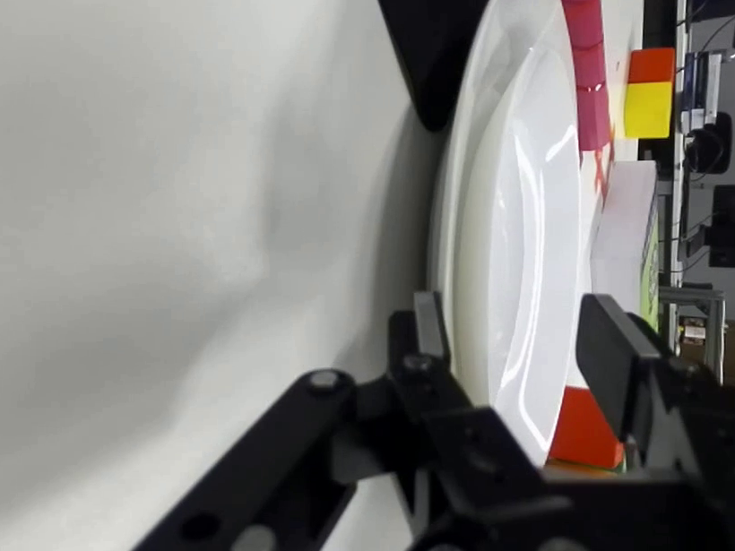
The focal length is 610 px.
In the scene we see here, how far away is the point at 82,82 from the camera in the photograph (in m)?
0.10

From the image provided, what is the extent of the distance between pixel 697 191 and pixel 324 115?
3947 mm

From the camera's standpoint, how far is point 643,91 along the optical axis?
0.74 meters

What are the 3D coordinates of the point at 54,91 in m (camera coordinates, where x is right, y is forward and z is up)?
(-0.047, 0.093, 0.028)

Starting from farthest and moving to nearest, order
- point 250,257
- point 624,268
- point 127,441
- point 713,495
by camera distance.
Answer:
1. point 624,268
2. point 250,257
3. point 127,441
4. point 713,495

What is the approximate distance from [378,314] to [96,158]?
0.11 m

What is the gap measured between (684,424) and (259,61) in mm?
109

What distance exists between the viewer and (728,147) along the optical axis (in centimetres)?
372.1

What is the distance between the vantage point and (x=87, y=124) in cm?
9.8

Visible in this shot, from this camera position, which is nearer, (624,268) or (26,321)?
(26,321)

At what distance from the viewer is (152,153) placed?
11.0 cm

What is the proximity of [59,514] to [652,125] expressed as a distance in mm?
815

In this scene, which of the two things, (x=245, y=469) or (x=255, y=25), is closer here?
(x=245, y=469)

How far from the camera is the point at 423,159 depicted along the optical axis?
0.21m

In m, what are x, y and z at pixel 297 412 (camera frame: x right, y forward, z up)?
(-0.012, 0.111, -0.024)

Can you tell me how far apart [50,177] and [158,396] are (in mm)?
44

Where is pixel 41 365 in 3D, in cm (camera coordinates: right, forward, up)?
(-4.9, 9.5, -1.4)

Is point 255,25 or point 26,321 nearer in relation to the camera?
point 26,321

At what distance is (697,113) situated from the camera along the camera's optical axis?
100.17 inches

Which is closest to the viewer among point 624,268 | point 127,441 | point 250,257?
point 127,441

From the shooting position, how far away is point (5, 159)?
0.09 meters

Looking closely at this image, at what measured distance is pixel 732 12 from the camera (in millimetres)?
2328
